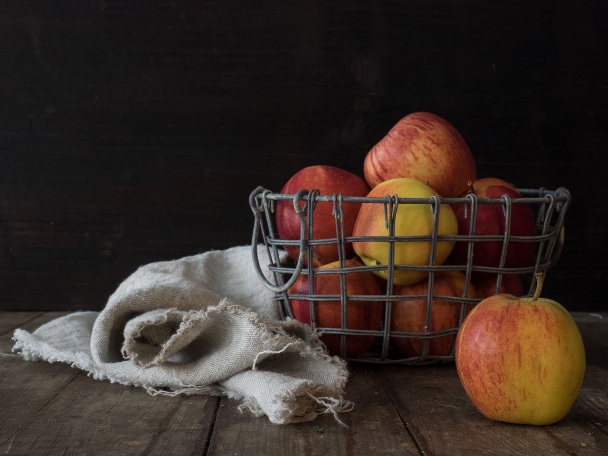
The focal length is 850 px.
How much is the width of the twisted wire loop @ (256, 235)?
approx. 39 millimeters

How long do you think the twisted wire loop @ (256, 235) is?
approx. 74 millimeters

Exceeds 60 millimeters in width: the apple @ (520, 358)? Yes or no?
yes

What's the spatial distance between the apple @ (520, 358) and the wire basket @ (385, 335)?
approx. 131 millimeters

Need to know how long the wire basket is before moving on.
approx. 214 millimeters

